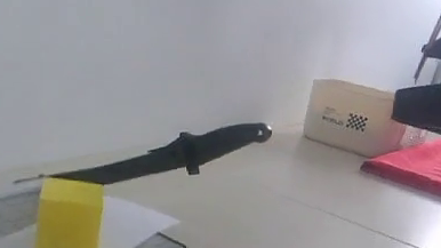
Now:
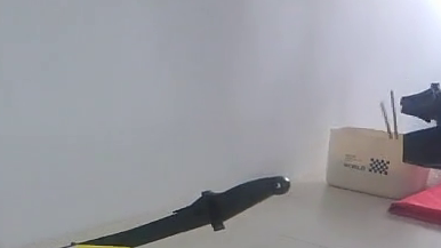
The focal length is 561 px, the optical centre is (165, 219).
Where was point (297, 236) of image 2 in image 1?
[270, 186]
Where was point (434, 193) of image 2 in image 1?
[407, 154]
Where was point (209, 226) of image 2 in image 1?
[184, 169]
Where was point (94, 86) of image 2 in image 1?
[73, 9]
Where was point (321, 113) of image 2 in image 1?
[305, 63]
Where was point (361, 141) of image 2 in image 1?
[341, 95]
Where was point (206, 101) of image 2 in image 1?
[190, 38]
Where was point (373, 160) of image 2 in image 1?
[351, 115]
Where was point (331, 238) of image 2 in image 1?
[303, 191]
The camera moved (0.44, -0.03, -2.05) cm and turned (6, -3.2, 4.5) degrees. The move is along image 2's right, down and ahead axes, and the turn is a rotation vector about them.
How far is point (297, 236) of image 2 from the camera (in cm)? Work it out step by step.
Same point in image 1: (270, 186)
Lens distortion: small
With the camera's turn undone = (270, 186) rotated by (-6, 3.2, -4.5) degrees = (302, 235)
Parallax in x = 302 - 297 = 5 px, too small to triangulate
Estimated depth ≈ 102.1 cm
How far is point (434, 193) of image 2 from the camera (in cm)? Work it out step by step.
Same point in image 1: (407, 154)
Lens distortion: small
With the camera's turn undone = (407, 154) rotated by (-6, 3.2, -4.5) degrees = (439, 192)
Parallax in x = 439 - 434 = 5 px, too small to triangulate
Estimated depth ≈ 143.7 cm
